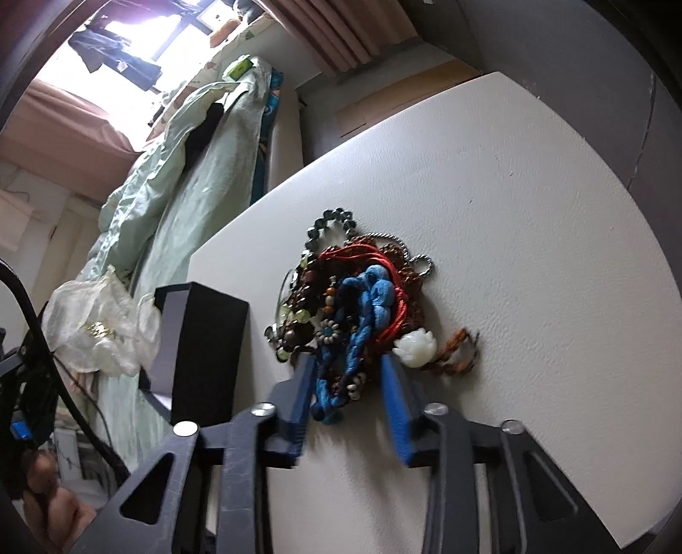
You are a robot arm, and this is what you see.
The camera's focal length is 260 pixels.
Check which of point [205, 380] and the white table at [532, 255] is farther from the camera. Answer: Point [205, 380]
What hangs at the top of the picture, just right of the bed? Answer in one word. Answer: Curtain
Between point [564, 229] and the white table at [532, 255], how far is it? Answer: 0.026 metres
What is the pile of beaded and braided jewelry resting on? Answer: A white table
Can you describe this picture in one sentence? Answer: A gripper reaches toward a tangled pile of beaded and braided jewelry on a white surface, with a black box nearby and a bed and curtains in the background.
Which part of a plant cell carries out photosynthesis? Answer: The chloroplast
